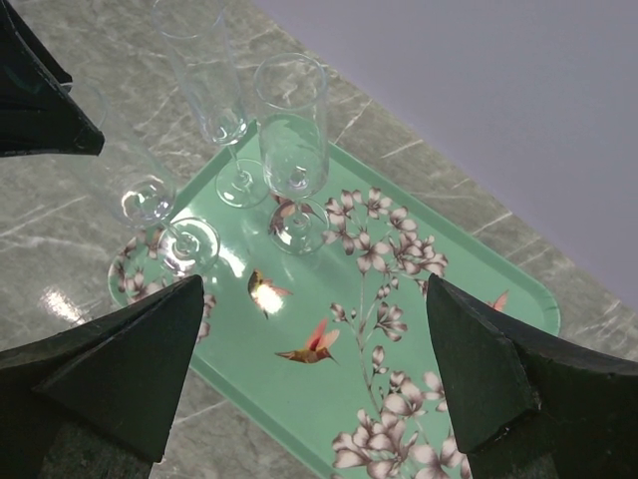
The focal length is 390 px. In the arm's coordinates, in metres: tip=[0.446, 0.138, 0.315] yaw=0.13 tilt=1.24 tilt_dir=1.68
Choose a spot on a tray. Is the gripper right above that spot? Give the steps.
Tray: at (320, 408)
Where the gripper would land: (309, 352)
Gap right in the image ~ 0.013 m
Gap up in the image ~ -0.056 m
Image right, in the arm's axes = (cos(yaw), sin(yaw)) = (cos(0.13), sin(0.13)) = (0.992, 0.130)
Image up, in the arm's axes = (-sin(yaw), cos(yaw)) = (-0.130, 0.992)
Move = gap right * image right + gap up * image up = 0.013 * (0.992, 0.130) + (-0.056) * (-0.130, 0.992) = (0.020, -0.054) m
Goal = tip + move = (0.446, 0.138) + (0.020, -0.054) = (0.466, 0.084) m
Length of the move = sqrt(0.020**2 + (-0.054)**2) = 0.058 m
Lined up (within 0.02 m)? 0.058 >= 0.02, so no
